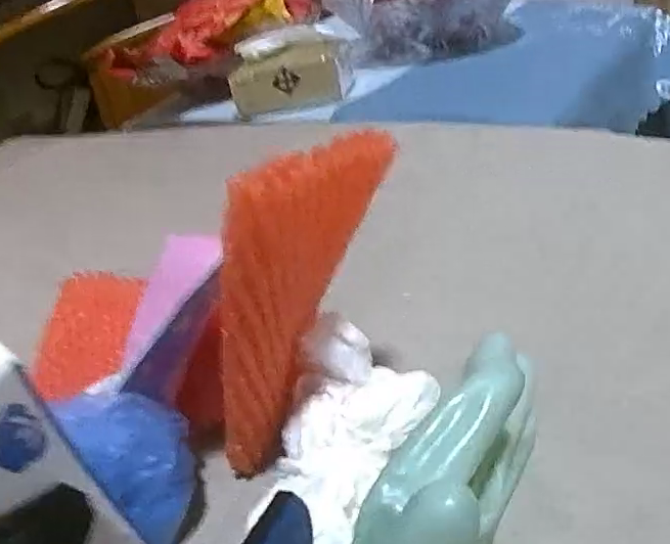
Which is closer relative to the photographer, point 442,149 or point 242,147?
point 442,149

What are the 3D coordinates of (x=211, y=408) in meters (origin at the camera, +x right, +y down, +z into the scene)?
(-0.054, 0.055, 0.259)

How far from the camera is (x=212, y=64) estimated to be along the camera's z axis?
2.296ft

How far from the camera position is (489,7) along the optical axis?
0.688 meters

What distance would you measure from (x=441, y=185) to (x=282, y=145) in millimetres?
199

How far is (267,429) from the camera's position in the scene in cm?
23.6

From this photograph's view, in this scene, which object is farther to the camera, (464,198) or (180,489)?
(464,198)

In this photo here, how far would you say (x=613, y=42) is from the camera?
685mm

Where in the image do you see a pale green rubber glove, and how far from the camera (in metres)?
(442, 510), 0.133 metres

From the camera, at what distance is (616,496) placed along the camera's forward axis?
0.194 meters

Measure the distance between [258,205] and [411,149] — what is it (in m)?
0.328

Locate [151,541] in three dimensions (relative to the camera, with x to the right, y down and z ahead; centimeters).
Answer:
(-7.2, 9.3, 20.7)

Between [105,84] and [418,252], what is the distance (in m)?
1.152

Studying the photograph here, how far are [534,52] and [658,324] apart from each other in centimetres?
51.4

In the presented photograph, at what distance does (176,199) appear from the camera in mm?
526

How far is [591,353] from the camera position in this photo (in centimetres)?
25.6

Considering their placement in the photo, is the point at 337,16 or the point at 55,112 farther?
the point at 55,112

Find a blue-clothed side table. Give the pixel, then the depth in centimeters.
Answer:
[514,71], 63.4 centimeters

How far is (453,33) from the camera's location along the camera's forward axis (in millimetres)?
703
